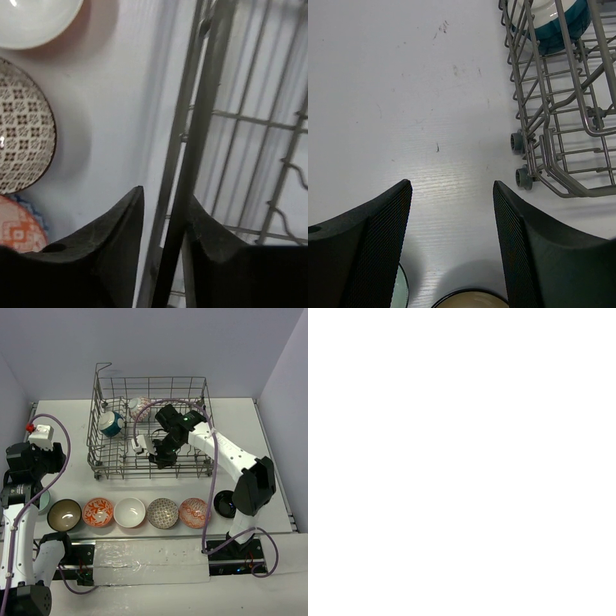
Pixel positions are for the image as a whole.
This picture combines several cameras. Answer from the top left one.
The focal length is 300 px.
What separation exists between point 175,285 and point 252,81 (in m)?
0.242

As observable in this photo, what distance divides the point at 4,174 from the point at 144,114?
14.0cm

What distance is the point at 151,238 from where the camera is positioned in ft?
1.087

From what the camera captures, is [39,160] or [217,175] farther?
[217,175]

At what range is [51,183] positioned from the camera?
31.7 centimetres

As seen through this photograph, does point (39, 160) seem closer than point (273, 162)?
Yes

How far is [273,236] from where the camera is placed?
32.0 centimetres

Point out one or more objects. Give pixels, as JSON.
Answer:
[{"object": "dark upright rack wire", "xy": [204, 90]}]

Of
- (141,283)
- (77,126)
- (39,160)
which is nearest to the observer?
(39,160)

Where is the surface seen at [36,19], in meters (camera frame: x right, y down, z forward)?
(-0.102, -0.116, 0.260)

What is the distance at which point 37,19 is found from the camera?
0.854 ft

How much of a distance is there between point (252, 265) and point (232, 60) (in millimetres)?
268

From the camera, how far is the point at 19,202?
27.4 centimetres

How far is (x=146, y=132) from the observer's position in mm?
297

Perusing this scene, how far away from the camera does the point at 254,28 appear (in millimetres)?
264

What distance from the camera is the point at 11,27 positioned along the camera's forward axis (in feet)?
0.827

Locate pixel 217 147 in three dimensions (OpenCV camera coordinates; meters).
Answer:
(0.064, -0.007, 0.297)

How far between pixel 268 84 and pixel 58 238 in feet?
0.904
